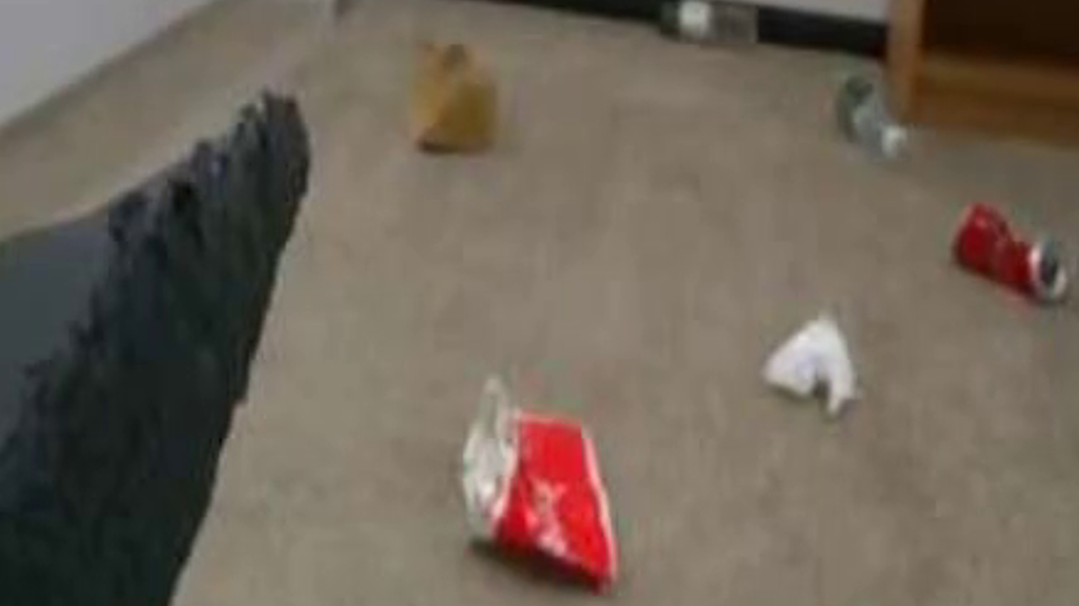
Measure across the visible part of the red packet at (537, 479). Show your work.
Physical size ≈ 11.5 cm
Opposite edges: (463, 450), (609, 508)
Apparent size = sqrt((609 - 463)^2 + (508 - 450)^2) = 157 px
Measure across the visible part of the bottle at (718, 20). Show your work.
Physical size ≈ 16.6 cm
Opposite edges: (661, 20), (757, 20)
Apparent size = 757 - 661 = 96 px
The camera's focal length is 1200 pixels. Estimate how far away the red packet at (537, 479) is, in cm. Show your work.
Depth = focal length * physical size / apparent size = 1200 * 11.5 / 157 = 87.9 cm
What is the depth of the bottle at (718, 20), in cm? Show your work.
Depth = focal length * physical size / apparent size = 1200 * 16.6 / 96 = 207.5 cm
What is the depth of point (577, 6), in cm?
209.9
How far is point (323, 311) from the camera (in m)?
1.117
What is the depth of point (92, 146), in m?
1.373
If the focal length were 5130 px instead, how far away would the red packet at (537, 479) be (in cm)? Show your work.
Depth = focal length * physical size / apparent size = 5130 * 11.5 / 157 = 375.8 cm
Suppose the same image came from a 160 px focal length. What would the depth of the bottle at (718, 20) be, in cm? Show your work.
Depth = focal length * physical size / apparent size = 160 * 16.6 / 96 = 27.7 cm
